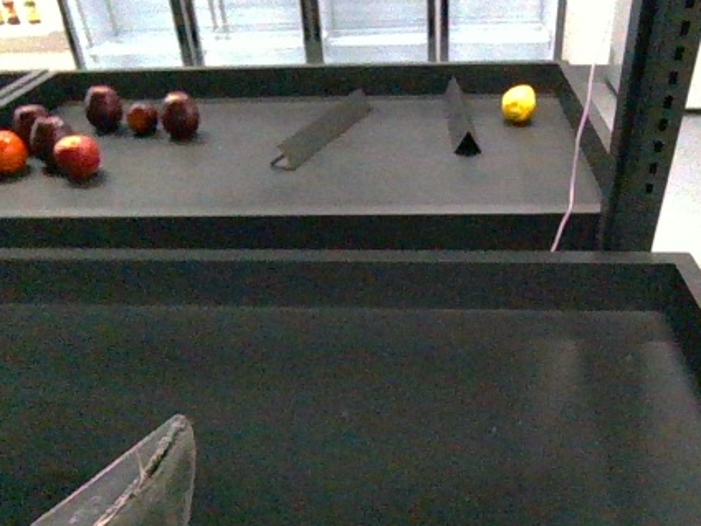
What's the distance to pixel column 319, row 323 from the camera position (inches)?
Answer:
About 31.2 inches from the camera.
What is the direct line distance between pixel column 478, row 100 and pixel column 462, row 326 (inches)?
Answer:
Around 32.8 inches.
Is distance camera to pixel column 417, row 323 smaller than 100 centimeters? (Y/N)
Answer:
Y
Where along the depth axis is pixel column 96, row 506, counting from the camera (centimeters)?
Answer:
Roughly 7.9 centimeters.
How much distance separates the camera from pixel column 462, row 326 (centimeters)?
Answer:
Close to 76.7 centimeters.
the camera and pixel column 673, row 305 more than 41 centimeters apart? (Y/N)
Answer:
Y
